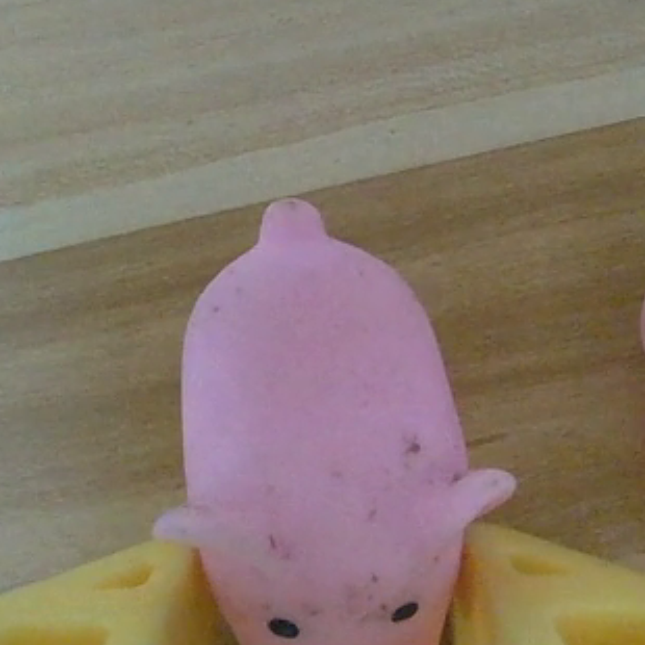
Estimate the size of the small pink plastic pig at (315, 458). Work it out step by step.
Physical size ≈ 4.2 cm
Edges: (200, 300), (442, 631)
Size in the image = √((442 - 200)² + (631 - 300)²) = 410 px
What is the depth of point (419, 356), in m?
0.083
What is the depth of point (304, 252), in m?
0.086
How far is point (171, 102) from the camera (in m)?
0.135
